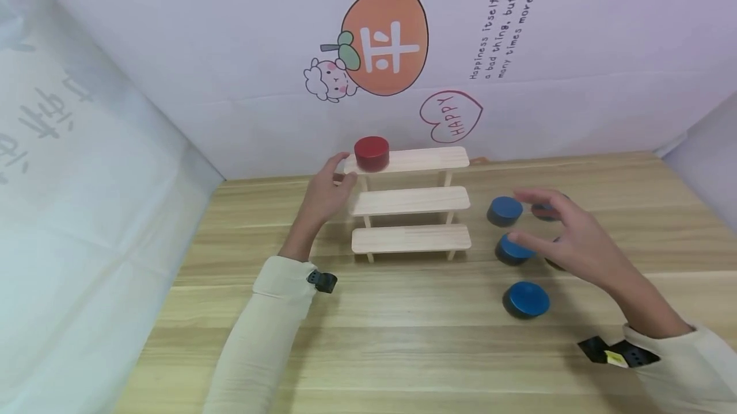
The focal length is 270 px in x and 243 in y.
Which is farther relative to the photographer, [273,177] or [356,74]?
[273,177]

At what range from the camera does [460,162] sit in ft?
1.418

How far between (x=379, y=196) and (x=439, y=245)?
134 millimetres

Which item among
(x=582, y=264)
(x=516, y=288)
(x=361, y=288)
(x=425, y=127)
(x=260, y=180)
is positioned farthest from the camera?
(x=260, y=180)

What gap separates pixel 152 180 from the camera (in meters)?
0.501

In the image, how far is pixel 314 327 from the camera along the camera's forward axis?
447mm

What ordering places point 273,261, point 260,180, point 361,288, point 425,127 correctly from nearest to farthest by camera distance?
point 273,261 < point 361,288 < point 425,127 < point 260,180

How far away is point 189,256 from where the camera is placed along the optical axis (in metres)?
0.565

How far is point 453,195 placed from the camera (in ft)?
1.471

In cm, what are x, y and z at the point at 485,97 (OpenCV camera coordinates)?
(25.6, -25.0, 56.4)

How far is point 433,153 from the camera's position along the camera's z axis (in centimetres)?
45.2

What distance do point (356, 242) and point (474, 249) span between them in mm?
215

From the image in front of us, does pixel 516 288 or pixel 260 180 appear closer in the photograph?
pixel 516 288

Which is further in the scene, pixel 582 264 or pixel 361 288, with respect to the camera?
pixel 361 288

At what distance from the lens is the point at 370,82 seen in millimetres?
444

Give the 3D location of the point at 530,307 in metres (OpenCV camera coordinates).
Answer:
(0.241, 0.161, 0.391)

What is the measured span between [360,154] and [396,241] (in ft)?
0.562

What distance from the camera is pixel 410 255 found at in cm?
50.5

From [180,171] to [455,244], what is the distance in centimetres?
56.7

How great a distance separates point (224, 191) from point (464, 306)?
582mm

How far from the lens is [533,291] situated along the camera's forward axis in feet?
1.324

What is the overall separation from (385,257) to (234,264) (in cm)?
30.0

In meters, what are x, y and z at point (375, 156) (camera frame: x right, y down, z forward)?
(0.021, -0.085, 0.422)
